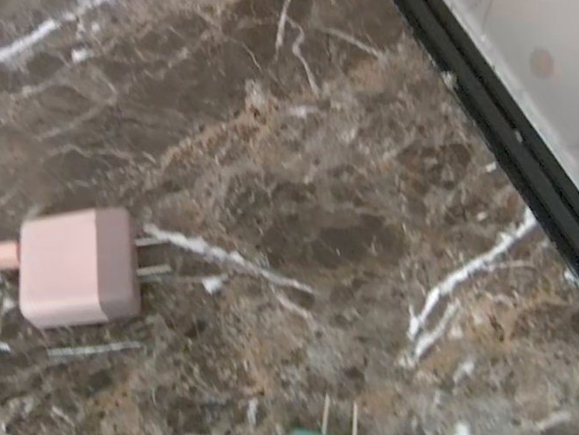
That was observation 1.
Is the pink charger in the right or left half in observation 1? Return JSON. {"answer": "left"}
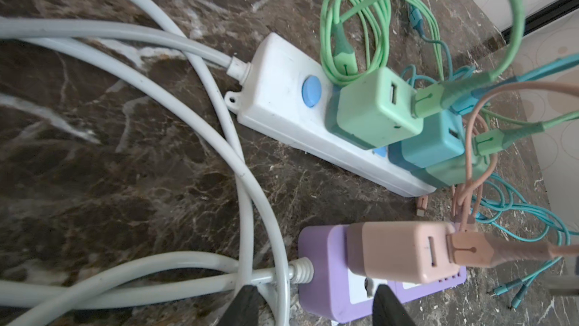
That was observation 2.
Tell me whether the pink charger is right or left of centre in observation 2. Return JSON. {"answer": "right"}
